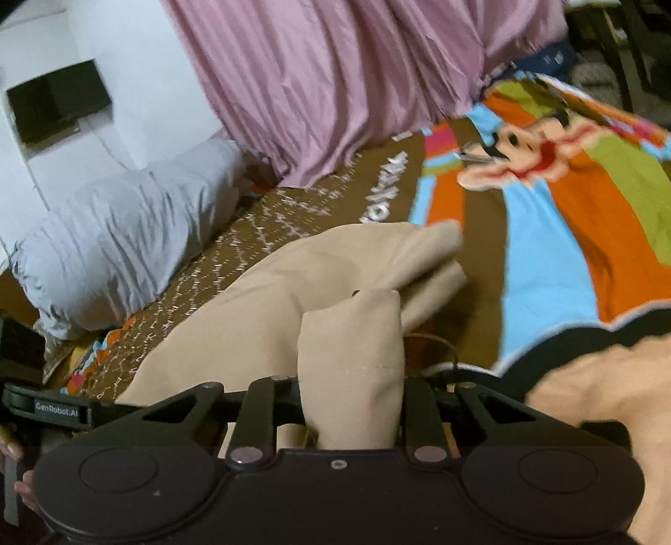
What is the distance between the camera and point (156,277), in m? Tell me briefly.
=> The range from the camera to point (156,277) is 0.846 m.
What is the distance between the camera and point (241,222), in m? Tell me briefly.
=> The range from the camera to point (241,222) is 1.004 m.
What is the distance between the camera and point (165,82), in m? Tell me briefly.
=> The range from the camera to point (165,82) is 1.213 m.
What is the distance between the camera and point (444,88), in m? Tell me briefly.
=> The range from the camera to point (444,88) is 0.952 m.
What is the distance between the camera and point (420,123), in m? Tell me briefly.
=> The range from the camera to point (420,123) is 1.023 m.
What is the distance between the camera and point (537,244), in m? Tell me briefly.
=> The range from the camera to point (537,244) is 0.274 m.
